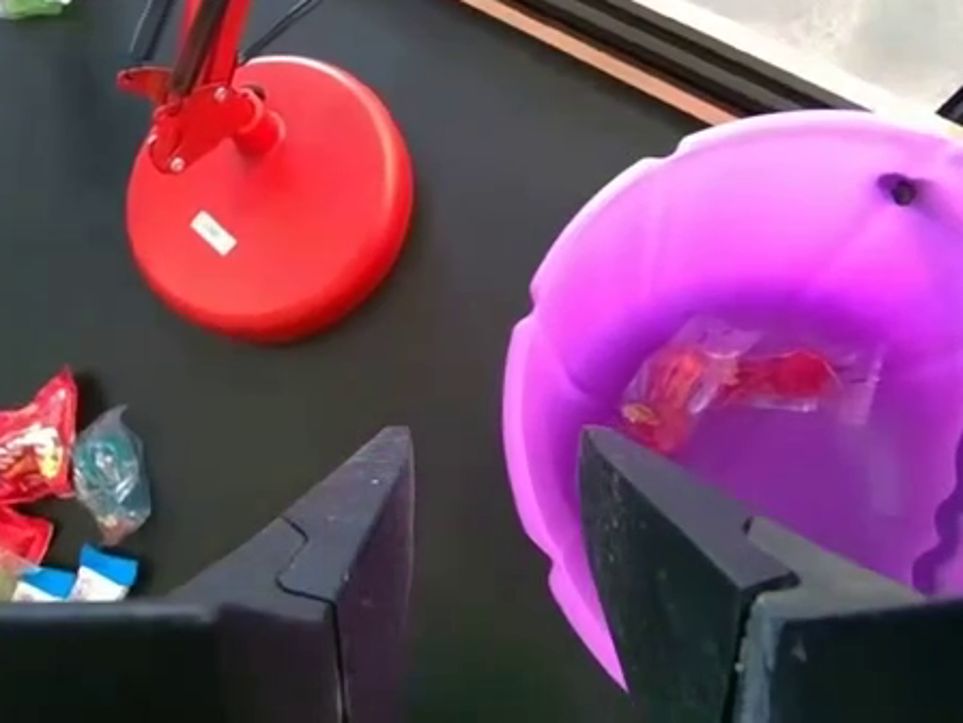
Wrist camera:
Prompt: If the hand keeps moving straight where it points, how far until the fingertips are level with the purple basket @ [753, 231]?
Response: 155mm

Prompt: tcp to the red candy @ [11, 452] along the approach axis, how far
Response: 206mm

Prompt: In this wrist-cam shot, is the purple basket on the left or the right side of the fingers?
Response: right

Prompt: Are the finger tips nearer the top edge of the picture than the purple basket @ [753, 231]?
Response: no

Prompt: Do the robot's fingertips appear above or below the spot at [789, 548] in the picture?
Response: above

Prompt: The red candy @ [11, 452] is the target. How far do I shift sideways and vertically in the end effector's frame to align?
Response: left by 224mm / down by 119mm

